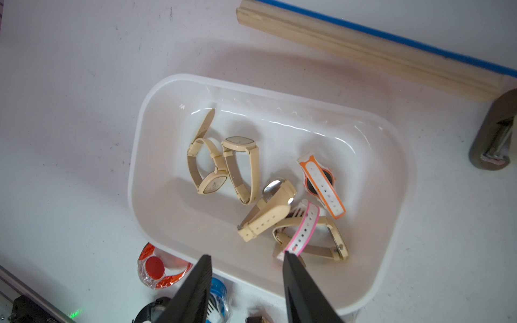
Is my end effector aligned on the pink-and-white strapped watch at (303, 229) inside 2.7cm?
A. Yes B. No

B

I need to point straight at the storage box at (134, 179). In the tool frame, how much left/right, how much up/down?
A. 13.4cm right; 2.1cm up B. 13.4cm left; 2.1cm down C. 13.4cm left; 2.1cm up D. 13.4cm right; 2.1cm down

B

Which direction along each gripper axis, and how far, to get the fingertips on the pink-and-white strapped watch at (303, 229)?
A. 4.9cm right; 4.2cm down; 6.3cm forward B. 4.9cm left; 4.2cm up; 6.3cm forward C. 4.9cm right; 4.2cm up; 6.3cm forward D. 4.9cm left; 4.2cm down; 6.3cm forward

A

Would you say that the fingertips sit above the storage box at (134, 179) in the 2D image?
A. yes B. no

B

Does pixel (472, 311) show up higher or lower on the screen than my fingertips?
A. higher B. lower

B

